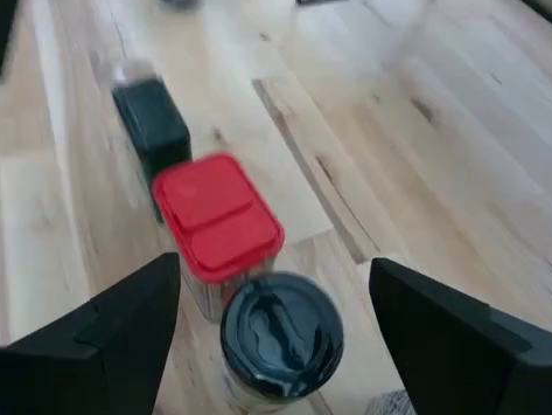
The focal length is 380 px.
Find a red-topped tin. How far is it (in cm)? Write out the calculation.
Pixel: (223, 223)
Edges: (174, 237), (261, 196)
Size in the image = sqrt((261 - 174)^2 + (237 - 196)^2) = 96 px
Real size: about 4.7 cm
Distance = focal length * real size / size in the image = 380 * 4.7 / 96 = 18.6 cm
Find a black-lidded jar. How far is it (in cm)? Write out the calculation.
Pixel: (280, 329)
Edges: (222, 347), (342, 335)
Size in the image = sqrt((342 - 222)^2 + (347 - 335)^2) = 121 px
Real size: about 4.2 cm
Distance = focal length * real size / size in the image = 380 * 4.2 / 121 = 13.2 cm
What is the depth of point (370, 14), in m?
0.418
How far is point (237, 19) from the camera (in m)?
0.403
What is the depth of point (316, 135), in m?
0.321
